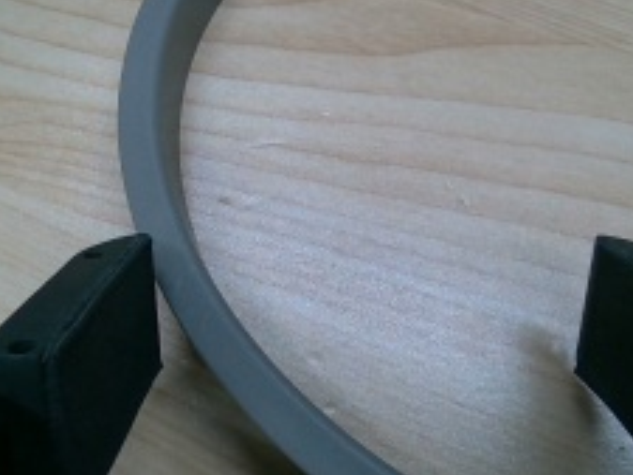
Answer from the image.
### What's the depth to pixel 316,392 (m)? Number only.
0.105

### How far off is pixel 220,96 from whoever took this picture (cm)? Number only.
13.8

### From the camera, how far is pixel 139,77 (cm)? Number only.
11.5

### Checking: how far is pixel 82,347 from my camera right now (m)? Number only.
0.066

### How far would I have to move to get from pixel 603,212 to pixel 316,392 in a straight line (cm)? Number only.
6.7

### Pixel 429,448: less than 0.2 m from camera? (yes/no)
yes

